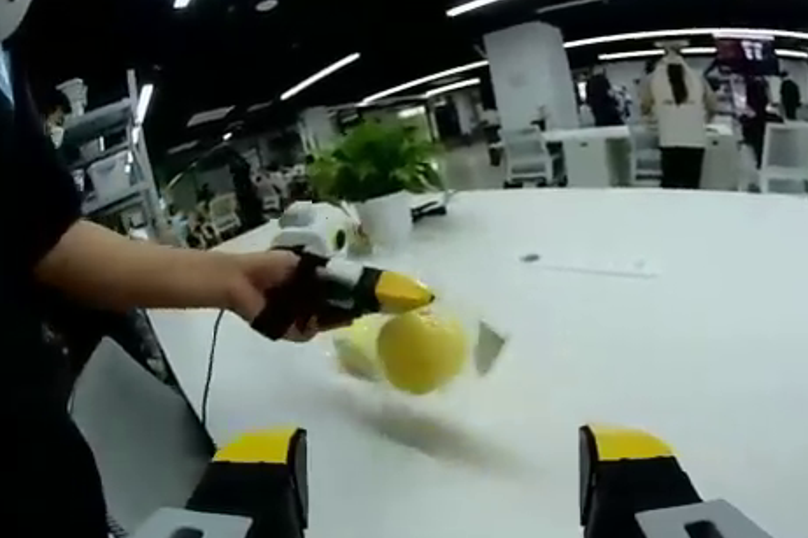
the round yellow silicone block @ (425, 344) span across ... 8cm
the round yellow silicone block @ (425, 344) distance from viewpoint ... 31cm
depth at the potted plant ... 88cm
